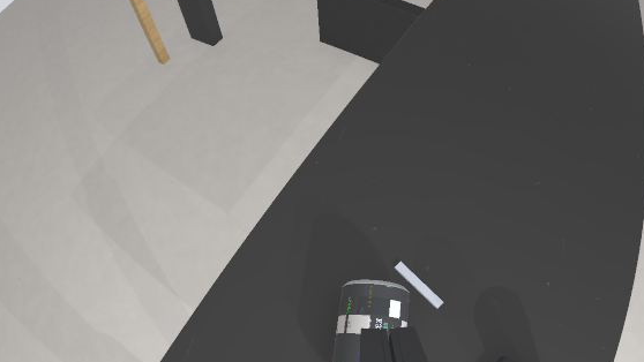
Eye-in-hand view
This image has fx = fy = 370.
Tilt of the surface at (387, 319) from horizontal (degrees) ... 20
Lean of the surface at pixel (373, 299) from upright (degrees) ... 85
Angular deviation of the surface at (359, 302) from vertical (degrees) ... 63
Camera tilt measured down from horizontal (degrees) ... 61
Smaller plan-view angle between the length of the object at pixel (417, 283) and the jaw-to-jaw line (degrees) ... 48
